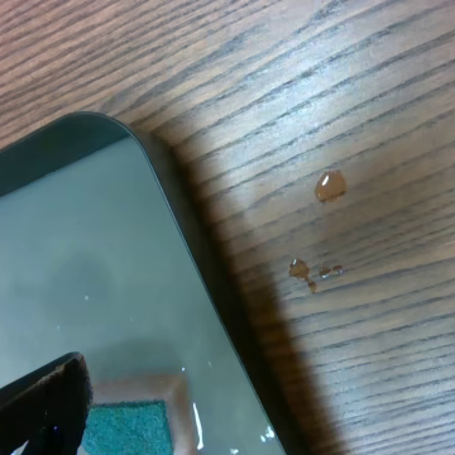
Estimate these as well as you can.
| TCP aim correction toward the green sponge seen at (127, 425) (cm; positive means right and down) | [-7.5, +9.5] |
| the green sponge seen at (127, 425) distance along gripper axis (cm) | 6.4 |
